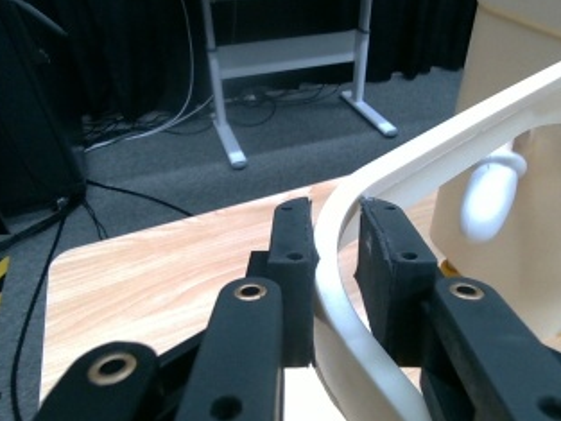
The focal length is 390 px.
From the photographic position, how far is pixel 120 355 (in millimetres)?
59

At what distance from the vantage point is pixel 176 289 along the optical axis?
1.385 ft

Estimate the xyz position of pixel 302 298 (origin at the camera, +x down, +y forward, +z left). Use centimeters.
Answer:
(1.7, 7.6, -0.4)

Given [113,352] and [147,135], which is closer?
[113,352]

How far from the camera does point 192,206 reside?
147.8 cm

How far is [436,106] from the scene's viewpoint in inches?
80.66

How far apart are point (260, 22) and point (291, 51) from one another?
0.710 feet

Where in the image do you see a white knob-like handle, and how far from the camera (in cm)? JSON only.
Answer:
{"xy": [488, 197], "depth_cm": 19.8}

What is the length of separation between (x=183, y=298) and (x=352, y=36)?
1.80m

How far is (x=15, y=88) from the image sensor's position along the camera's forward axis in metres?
1.16

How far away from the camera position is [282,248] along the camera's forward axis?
0.265 ft

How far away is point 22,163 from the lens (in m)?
1.30

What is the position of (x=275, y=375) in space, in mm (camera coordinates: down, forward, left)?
(22, 52, 1)

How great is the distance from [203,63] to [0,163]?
0.97 meters

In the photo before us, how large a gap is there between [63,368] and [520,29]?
0.44m

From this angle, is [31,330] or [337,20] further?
[337,20]

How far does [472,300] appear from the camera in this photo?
0.07 meters

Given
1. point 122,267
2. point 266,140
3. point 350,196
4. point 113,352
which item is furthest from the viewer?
point 266,140
